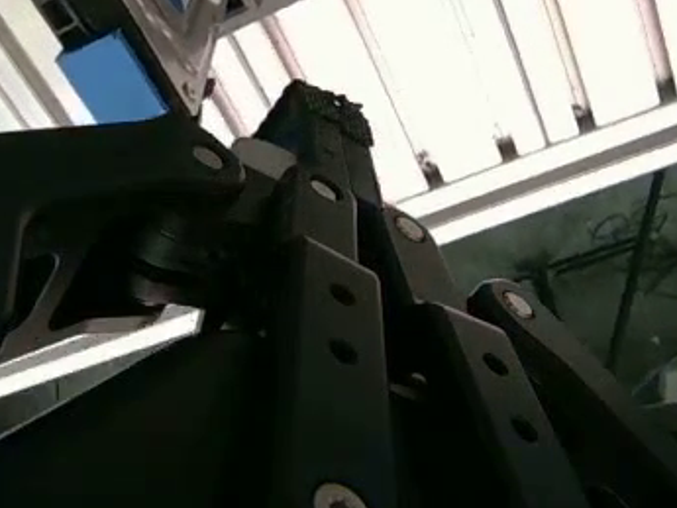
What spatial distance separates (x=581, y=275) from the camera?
149.5cm

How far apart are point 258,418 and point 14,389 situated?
47.3cm

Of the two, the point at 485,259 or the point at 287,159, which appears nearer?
the point at 287,159

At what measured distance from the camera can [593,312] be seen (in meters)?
1.550

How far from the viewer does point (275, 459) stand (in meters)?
0.068

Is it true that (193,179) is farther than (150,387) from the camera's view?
Yes

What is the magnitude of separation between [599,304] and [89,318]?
1.533 metres

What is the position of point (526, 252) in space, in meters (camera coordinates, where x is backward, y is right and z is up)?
(-1.475, 0.343, 0.007)

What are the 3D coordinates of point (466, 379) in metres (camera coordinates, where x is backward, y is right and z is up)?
(-0.092, 0.014, -0.014)

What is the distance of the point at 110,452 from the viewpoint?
6.8 centimetres

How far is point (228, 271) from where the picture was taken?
0.112 meters

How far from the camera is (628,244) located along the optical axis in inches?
57.36

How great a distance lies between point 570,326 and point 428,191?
1229 millimetres

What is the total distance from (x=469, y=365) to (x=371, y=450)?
0.024 meters

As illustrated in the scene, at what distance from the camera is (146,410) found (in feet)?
0.243

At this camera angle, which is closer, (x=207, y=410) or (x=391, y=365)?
(x=207, y=410)

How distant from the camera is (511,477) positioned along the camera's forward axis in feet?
0.261

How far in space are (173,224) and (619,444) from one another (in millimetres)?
64

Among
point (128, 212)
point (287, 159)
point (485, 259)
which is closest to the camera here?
point (128, 212)

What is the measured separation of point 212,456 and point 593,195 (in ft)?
4.652

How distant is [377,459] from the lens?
0.242ft

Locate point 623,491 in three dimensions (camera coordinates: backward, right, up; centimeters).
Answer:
(-10.2, 3.5, -2.9)

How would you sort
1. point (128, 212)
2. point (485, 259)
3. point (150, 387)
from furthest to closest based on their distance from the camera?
point (485, 259), point (128, 212), point (150, 387)
